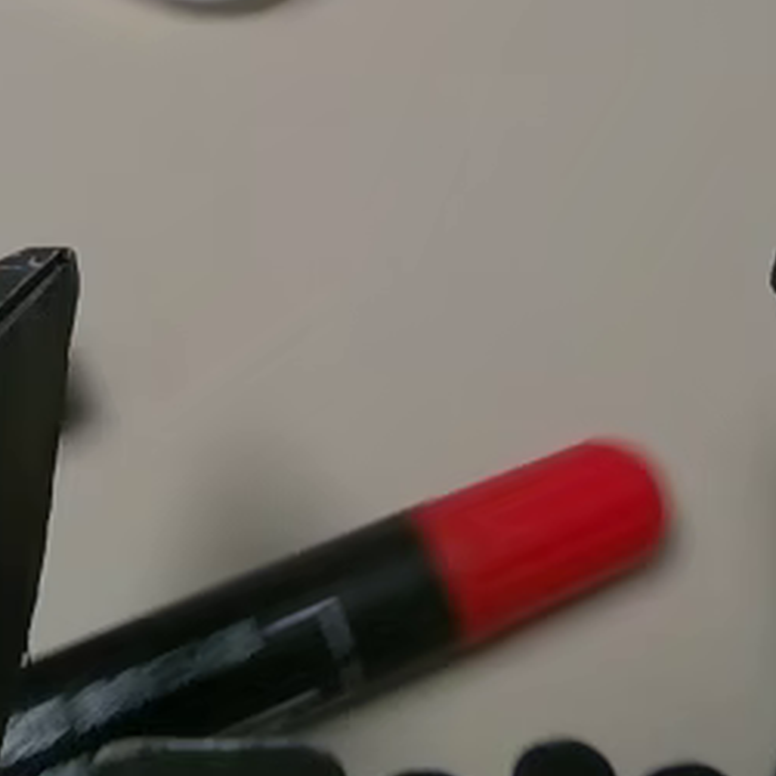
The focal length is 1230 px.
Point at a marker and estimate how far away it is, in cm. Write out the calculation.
Location: (282, 641)
Edges: (229, 582), (293, 723)
Apparent span = sqrt((293 - 229)**2 + (723 - 582)**2) = 155 px
True span ~ 1.7 cm
Distance = focal length * true span / apparent span = 1230 * 1.7 / 155 = 13.5 cm
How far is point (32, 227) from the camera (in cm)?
18.5
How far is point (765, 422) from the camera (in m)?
0.172
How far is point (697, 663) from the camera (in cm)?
15.3
